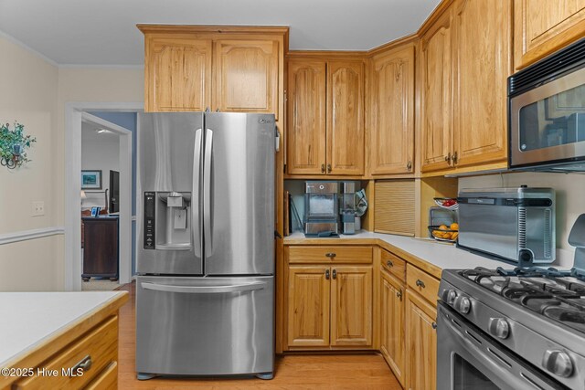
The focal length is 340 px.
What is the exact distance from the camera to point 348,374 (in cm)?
235

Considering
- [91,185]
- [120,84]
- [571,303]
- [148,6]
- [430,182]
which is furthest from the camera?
[91,185]

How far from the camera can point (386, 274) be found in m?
2.35

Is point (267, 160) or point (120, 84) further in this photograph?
point (120, 84)

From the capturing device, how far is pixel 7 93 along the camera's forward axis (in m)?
2.63

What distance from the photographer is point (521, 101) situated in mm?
1283

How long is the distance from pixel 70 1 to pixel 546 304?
2.80 metres

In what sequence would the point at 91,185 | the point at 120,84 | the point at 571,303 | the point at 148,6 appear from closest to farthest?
the point at 571,303
the point at 148,6
the point at 120,84
the point at 91,185

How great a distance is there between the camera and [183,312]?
219cm

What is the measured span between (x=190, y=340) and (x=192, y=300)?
255 mm

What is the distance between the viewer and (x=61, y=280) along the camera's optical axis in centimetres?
322

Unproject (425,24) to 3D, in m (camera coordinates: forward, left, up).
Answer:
(2.32, -0.91, 1.16)

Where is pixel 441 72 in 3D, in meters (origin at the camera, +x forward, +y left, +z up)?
(2.15, -0.94, 0.77)

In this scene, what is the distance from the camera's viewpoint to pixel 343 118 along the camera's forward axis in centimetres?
284

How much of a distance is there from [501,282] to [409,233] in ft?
4.81

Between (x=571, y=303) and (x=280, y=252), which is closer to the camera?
(x=571, y=303)

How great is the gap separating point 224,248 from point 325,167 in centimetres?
112

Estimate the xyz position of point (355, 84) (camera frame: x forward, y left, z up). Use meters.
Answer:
(2.85, -0.52, 0.93)

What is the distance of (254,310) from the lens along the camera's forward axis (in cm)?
222

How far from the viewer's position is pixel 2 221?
2.61m

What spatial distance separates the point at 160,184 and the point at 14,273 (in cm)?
164

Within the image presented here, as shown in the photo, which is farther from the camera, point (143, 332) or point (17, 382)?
point (143, 332)

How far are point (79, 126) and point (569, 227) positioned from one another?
3885 mm
